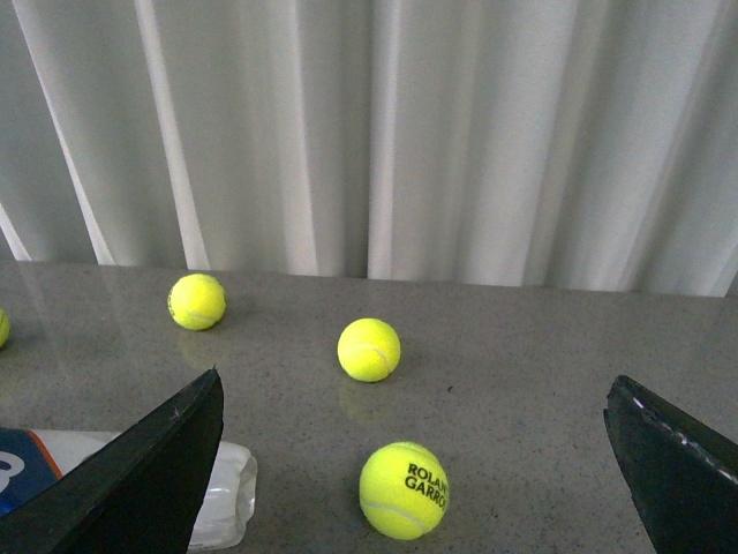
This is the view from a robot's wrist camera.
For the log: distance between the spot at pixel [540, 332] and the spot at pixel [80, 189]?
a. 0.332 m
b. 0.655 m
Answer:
b
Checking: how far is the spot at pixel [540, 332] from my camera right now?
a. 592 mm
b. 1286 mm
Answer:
a
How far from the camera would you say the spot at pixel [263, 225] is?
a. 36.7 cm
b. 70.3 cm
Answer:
b
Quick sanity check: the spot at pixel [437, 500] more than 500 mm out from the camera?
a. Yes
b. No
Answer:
b
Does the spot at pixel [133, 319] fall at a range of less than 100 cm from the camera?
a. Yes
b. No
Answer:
a
